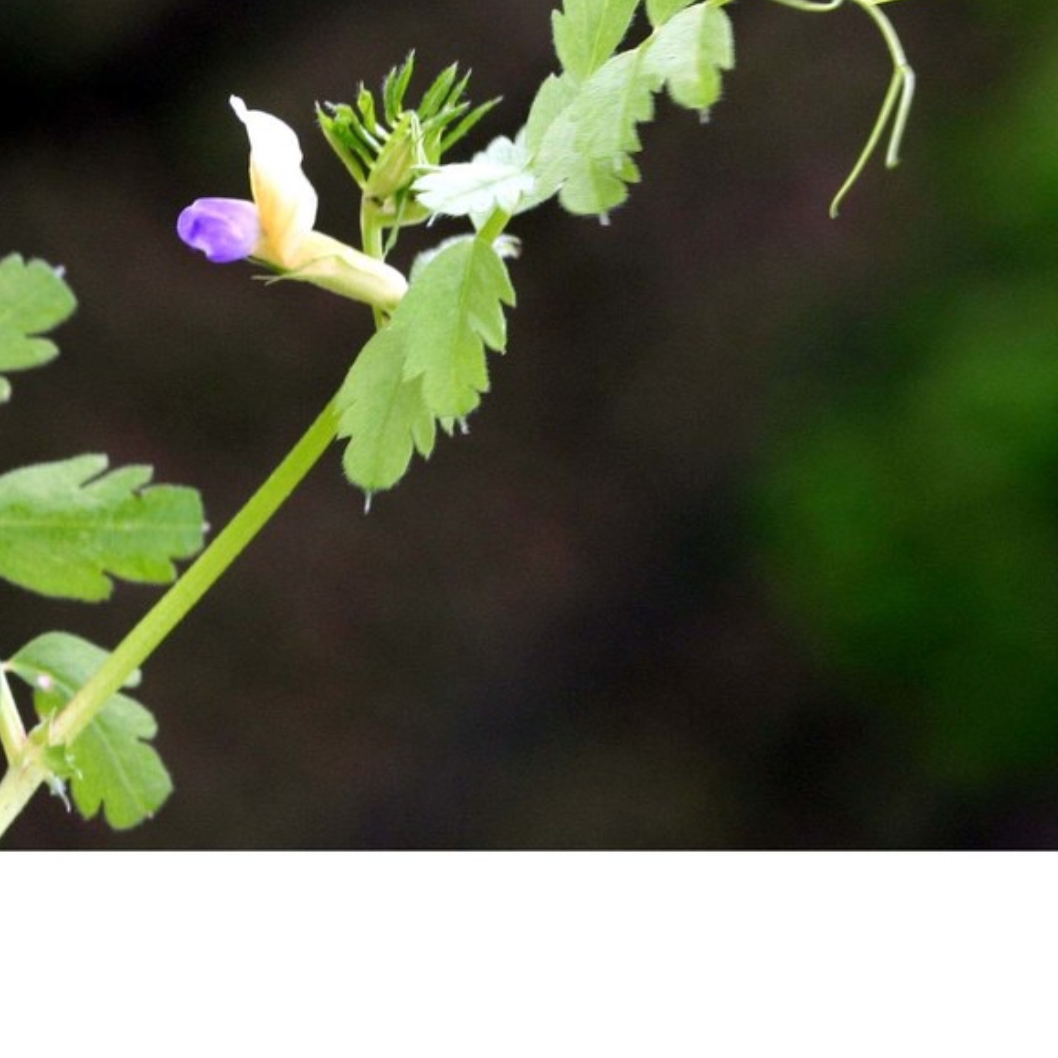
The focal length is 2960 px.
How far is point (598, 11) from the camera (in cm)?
18.9
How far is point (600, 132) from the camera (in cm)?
18.0
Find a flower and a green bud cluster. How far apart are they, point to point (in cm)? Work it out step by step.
Flower: at (284, 222), depth ≈ 19.0 cm
Green bud cluster: at (397, 143), depth ≈ 18.5 cm
Gap across the image ≈ 0.8 cm
Depth gap = 19.0 - 18.5 = 0.5 cm
Distance = √(gap across the image² + depth gap²) = √(0.8² + 0.5²) = 0.9 cm
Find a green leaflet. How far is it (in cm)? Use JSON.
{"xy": [77, 527], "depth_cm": 19.9}
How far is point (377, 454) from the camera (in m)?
0.182
